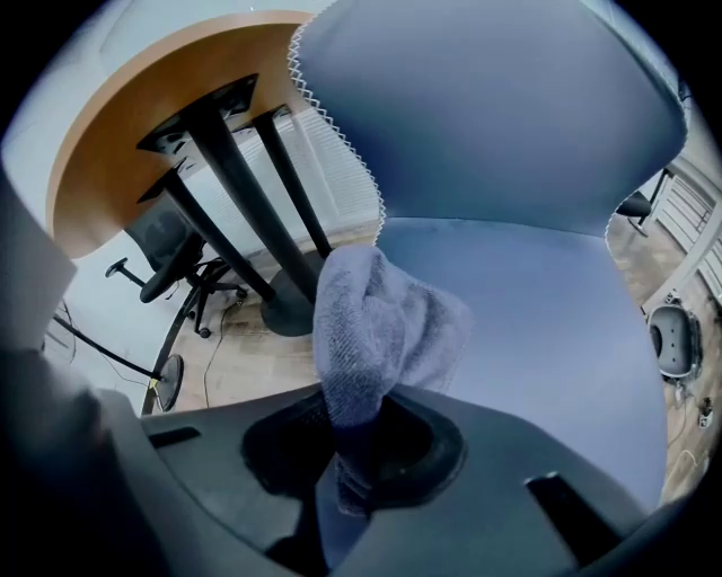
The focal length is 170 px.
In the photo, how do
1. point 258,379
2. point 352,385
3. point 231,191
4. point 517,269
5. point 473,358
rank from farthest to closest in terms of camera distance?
point 258,379 → point 231,191 → point 517,269 → point 473,358 → point 352,385

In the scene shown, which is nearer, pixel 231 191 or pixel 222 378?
pixel 231 191

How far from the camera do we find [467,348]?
118 millimetres

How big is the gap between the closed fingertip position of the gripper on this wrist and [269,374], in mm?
690

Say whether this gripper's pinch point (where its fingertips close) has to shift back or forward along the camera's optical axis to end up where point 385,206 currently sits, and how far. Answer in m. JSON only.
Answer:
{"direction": "forward", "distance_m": 0.114}

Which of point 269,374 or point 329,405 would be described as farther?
point 269,374

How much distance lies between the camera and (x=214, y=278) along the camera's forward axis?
100.5 cm

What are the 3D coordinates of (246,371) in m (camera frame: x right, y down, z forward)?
(-0.519, 0.346, 0.645)

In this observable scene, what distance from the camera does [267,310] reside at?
81.6 centimetres

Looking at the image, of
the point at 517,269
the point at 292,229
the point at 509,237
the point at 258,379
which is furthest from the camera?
the point at 292,229

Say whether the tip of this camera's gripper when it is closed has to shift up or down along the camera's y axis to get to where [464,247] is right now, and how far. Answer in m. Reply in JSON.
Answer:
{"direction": "up", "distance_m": 0.107}

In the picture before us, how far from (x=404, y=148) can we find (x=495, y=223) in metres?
0.147

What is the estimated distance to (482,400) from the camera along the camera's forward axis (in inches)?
3.74

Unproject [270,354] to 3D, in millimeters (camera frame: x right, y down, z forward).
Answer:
(-398, 260, 668)

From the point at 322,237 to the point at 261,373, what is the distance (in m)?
0.704

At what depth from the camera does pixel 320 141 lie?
2.333 feet

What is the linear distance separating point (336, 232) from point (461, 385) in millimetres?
1105

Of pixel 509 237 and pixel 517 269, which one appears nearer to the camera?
pixel 517 269

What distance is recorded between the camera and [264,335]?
28.96 inches

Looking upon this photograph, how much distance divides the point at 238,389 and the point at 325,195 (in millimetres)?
1147

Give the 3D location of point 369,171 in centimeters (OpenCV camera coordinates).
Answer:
(1.0, -15.2, 18.4)

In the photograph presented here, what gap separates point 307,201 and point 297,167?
36.4cm

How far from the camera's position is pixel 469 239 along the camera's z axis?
0.176m

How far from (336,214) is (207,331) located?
1.121 metres

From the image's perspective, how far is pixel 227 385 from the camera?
2.024 ft

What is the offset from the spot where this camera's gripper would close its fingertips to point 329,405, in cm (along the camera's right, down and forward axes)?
(-0.9, 0.4, -2.9)

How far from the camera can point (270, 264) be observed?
109.9cm
